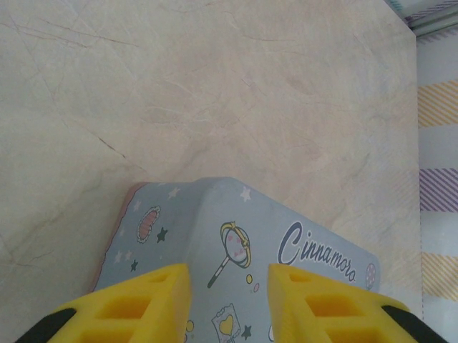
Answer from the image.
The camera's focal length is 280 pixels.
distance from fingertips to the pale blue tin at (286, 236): 1.9 inches
